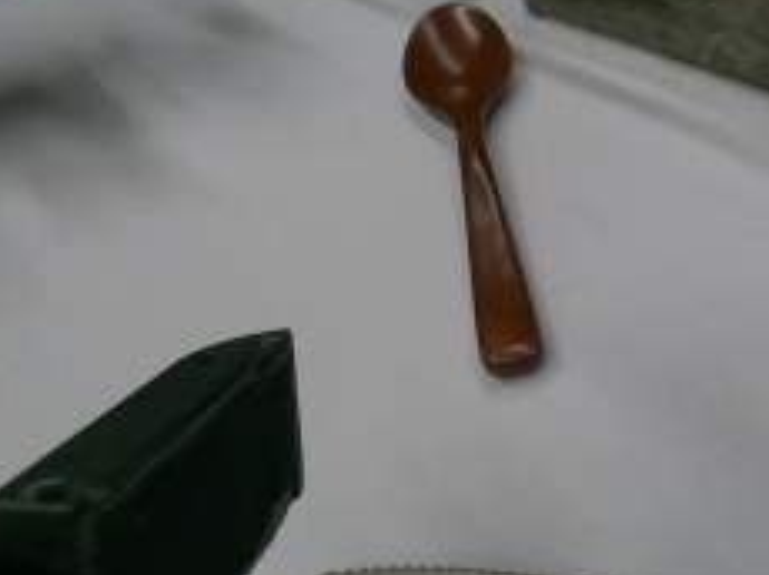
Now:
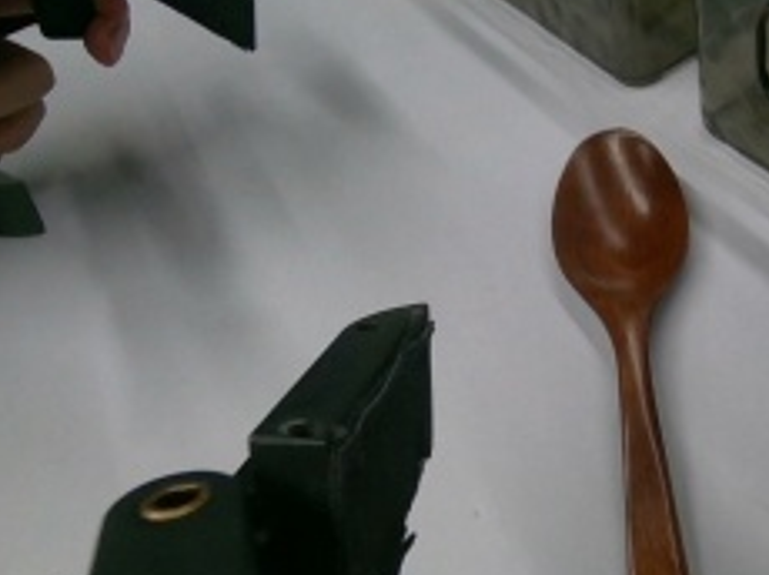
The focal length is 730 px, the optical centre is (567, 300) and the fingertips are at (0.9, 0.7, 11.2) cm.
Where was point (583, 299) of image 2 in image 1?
[434, 118]
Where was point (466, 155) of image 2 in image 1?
[335, 54]
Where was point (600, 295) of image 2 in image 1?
[442, 104]
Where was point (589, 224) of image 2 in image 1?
[433, 57]
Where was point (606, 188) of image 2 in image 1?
[446, 34]
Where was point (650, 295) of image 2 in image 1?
[482, 97]
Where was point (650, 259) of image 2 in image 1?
[482, 73]
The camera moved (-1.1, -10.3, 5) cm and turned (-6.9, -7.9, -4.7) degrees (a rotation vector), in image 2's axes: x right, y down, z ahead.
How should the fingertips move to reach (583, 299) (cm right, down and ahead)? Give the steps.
Match in image 1: (434, 118)
Lens distortion: small
Corrected for the turn = (434, 118) rotated by (6.9, 7.9, 4.7) degrees = (552, 18)
Parallax in y = 18 - 299 = -281 px
Pixels from centre = 18 - 300 = -282 px
Depth = (focal length * move down - pixels from centre * move ahead) / parallax = (730 * (-10.3) - (-282) * 5) / (-281) = (-7519 - (-1410)) / (-281) = -6109 / (-281) = 21.7 cm
Right of the camera = (x - centre x) * depth / focal length = (583 - 567) * 21.7 / 730 = 0.5 cm
Down from the camera = (y - centre y) * depth / focal length = (299 - 300) * 21.7 / 730 = 0.0 cm
From the fingertips = (right, down, depth) - fingertips = (0.5, 0.0, 21.7) - (0.9, 0.7, 11.2) = (-0.4, -0.7, 10.5) cm
Would closing now pinch that exact spot? no
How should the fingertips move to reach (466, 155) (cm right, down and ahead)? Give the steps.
Match in image 1: (335, 54)
Lens distortion: small
Corrected for the turn = (335, 54) rotated by (6.9, 7.9, 4.7) degrees = (458, -53)
Parallax in y = -53 - 155 = -208 px
Pixels from centre = -53 - 300 = -353 px
Depth = (focal length * move down - pixels from centre * move ahead) / parallax = (730 * (-10.3) - (-353) * 5) / (-208) = (-7519 - (-1765)) / (-208) = -5754 / (-208) = 27.7 cm
Right of the camera = (x - centre x) * depth / focal length = (466 - 567) * 27.7 / 730 = -3.8 cm
Down from the camera = (y - centre y) * depth / focal length = (155 - 300) * 27.7 / 730 = -5.5 cm
From the fingertips = (right, down, depth) - fingertips = (-3.8, -5.5, 27.7) - (0.9, 0.7, 11.2) = (-4.7, -6.2, 16.5) cm
Would closing now pinch that exact spot? no
